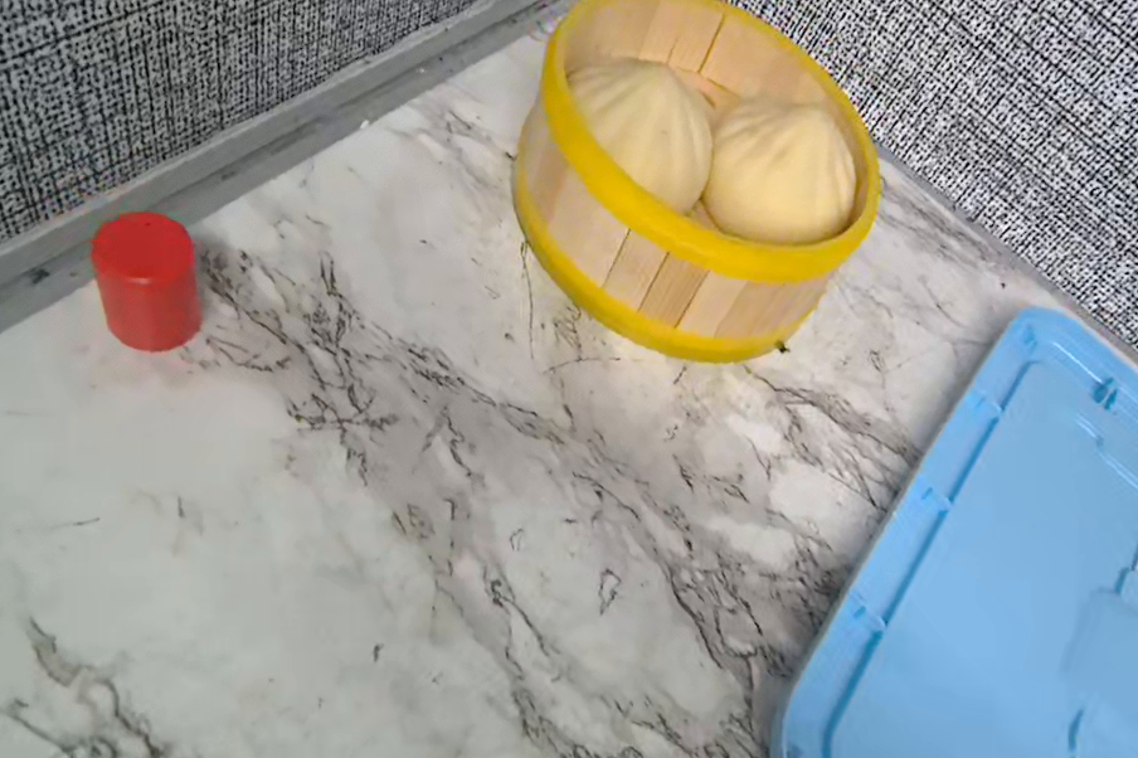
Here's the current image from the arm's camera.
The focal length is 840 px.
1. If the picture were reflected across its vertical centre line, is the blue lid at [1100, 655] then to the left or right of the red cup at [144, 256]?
left
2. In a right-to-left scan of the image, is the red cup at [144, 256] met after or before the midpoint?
after
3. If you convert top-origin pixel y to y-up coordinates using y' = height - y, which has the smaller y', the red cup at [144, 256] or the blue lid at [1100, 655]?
the blue lid
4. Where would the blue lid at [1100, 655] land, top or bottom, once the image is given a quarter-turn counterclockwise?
top
